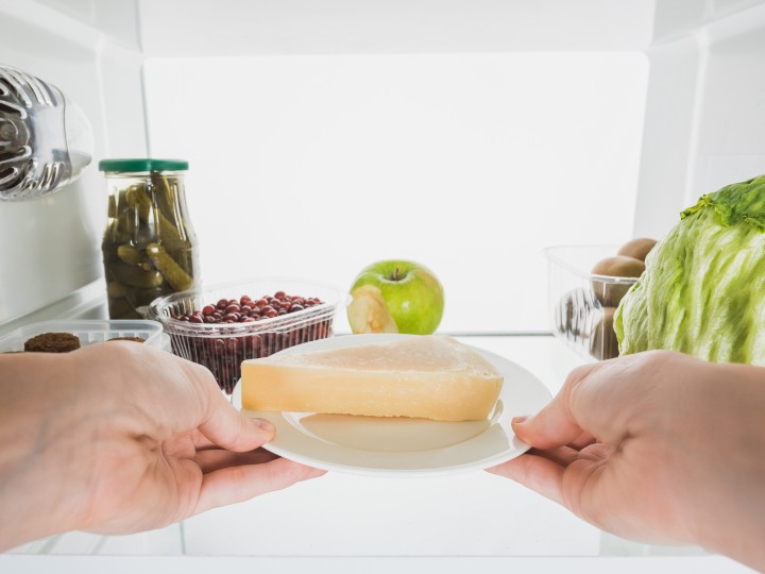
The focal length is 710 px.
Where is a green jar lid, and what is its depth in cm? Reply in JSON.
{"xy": [142, 165], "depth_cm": 59.4}
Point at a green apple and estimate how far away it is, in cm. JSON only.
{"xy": [395, 299], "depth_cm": 69.6}
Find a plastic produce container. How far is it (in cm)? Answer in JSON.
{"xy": [243, 335], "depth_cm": 56.2}
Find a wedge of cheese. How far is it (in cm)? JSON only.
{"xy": [377, 381], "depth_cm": 47.8}
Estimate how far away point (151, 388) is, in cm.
39.8
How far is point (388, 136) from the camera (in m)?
0.775
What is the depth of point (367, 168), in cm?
78.8
